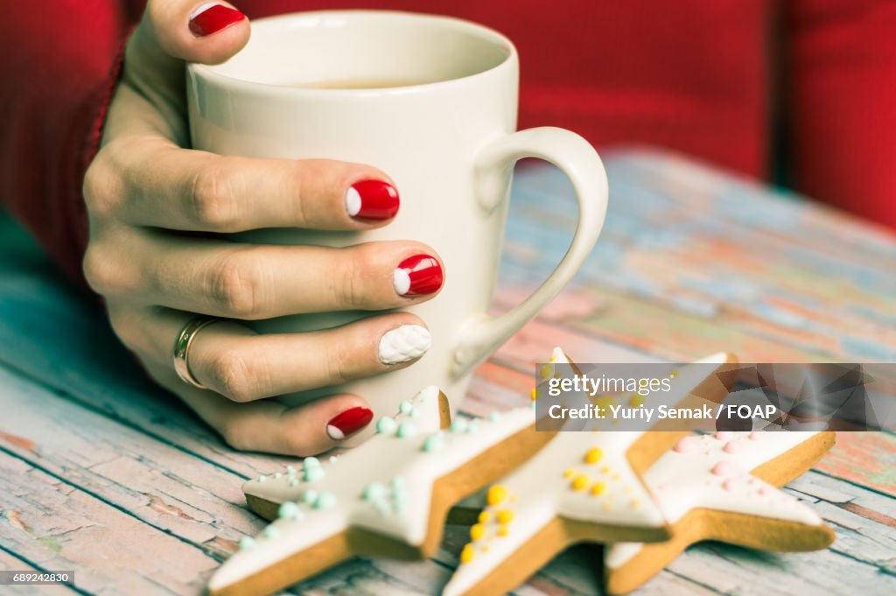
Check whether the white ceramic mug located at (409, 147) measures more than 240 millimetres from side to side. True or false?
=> False.
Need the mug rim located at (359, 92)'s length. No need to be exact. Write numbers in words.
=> Eighty-two millimetres.
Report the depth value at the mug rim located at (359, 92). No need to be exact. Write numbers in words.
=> Three hundred twenty-six millimetres.
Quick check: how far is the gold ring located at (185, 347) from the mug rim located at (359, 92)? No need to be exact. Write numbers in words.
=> Eighty-nine millimetres.
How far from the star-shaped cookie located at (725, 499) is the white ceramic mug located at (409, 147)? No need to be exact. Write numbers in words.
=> One hundred twelve millimetres.
